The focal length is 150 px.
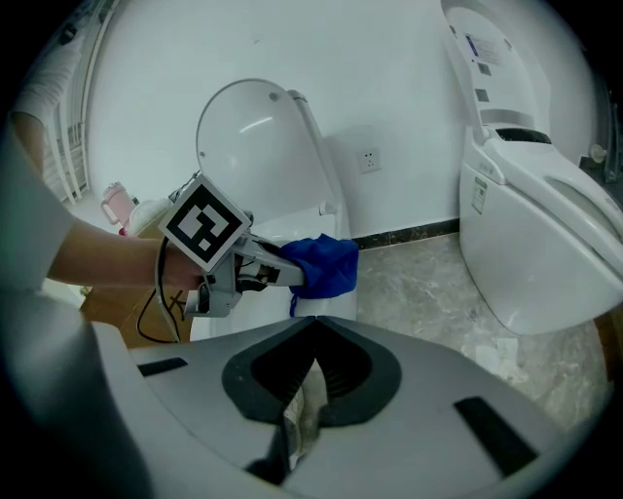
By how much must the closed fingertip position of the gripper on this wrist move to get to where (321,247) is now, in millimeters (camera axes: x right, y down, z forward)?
(18, -50, 104)

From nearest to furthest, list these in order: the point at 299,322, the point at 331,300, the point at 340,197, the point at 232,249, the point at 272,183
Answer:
the point at 299,322
the point at 232,249
the point at 331,300
the point at 272,183
the point at 340,197

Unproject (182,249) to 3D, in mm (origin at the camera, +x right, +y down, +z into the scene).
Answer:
(-113, 4, 102)

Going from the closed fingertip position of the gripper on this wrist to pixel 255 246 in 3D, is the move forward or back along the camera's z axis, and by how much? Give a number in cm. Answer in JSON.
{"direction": "forward", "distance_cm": 6.6}

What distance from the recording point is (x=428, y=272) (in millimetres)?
546

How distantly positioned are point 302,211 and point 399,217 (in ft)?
1.625

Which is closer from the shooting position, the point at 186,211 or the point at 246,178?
the point at 186,211

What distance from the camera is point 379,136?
43.7 centimetres

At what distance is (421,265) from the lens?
23.01 inches

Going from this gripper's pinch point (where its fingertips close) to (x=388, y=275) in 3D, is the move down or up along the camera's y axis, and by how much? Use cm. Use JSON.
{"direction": "down", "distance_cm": 8.6}

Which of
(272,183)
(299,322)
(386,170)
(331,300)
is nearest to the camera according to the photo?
(299,322)

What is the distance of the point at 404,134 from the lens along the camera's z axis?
40.7 cm

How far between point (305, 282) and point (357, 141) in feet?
1.754

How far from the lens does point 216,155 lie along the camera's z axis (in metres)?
0.340

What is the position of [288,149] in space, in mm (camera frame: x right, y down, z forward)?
(-59, -223, 306)

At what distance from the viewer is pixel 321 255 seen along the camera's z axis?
0.203m

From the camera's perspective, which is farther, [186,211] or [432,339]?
[432,339]

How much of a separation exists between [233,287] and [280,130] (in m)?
0.336

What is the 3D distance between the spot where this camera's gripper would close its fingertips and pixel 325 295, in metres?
0.108

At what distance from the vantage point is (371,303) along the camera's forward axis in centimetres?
57.1

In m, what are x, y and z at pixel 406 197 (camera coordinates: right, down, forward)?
(0.404, -0.209, 0.565)

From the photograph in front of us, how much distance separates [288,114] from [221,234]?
0.310 meters

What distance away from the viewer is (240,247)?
13.8 cm

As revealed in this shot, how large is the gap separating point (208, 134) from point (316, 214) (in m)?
0.391

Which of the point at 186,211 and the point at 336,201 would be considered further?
the point at 336,201

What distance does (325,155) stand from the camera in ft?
1.125

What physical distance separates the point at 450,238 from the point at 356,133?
0.679 m
